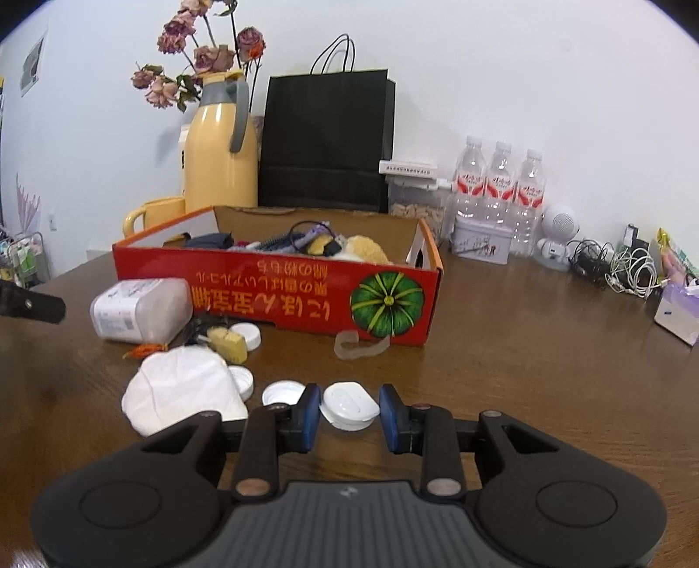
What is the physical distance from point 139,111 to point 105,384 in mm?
1000

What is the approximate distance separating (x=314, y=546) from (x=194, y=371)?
0.19m

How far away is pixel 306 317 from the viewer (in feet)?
0.90

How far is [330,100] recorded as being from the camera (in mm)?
513

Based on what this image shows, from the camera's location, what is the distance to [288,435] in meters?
0.09

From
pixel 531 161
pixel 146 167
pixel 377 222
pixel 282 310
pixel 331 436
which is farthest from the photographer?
pixel 146 167

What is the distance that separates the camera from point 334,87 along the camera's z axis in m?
0.50

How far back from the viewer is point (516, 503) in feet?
0.15

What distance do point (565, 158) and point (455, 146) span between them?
249 mm

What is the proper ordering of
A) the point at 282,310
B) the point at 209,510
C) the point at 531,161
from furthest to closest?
the point at 531,161, the point at 282,310, the point at 209,510

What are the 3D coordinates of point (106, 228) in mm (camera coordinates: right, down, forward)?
(-930, -329, 952)

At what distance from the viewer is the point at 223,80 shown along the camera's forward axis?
1.383 ft

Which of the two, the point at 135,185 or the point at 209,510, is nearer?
the point at 209,510

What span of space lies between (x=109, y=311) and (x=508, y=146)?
690mm

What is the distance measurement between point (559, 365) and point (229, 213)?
489 mm

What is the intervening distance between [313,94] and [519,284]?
0.51m

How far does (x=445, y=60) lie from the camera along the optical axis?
49.9cm

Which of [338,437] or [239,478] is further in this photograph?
[338,437]

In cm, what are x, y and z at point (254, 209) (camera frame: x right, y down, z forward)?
(-14.6, -16.2, 46.6)

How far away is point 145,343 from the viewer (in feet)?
0.76

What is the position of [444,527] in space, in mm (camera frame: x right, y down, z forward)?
(16, 36, 44)

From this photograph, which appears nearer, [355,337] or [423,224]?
[355,337]

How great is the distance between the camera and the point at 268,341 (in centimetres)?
26.8
